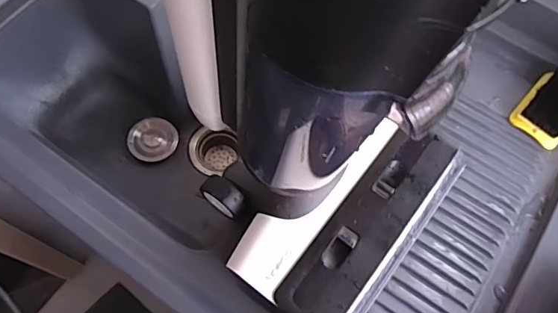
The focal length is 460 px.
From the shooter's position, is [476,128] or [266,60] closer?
[266,60]

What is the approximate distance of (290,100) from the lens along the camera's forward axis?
285mm

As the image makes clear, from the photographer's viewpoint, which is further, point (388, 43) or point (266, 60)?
point (266, 60)

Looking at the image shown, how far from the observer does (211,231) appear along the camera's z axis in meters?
0.726

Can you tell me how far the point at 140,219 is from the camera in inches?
21.18

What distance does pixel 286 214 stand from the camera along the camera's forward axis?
482 mm

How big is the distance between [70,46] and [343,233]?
55.2 centimetres

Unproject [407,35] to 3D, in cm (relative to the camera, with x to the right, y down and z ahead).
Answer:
(5.0, -4.7, 18.1)

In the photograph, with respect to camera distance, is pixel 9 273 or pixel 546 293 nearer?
pixel 546 293

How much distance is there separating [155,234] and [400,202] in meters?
0.276

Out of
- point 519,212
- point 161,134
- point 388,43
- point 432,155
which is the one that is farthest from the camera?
point 161,134

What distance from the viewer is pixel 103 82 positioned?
823mm

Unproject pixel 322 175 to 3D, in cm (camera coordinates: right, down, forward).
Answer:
(4.0, 1.7, 42.2)

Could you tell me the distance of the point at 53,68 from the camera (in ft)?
2.446

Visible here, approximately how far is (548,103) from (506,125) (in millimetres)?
57

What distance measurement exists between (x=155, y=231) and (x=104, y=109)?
1.306ft

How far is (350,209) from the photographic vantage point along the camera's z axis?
19.06 inches

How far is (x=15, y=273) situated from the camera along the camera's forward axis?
1.228 meters

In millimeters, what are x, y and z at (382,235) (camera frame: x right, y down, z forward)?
(106, 81, 473)

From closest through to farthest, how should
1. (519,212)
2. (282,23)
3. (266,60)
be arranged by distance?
(282,23), (266,60), (519,212)

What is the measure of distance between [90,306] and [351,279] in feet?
3.659

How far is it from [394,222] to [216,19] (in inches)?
11.50

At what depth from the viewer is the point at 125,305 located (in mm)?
1311
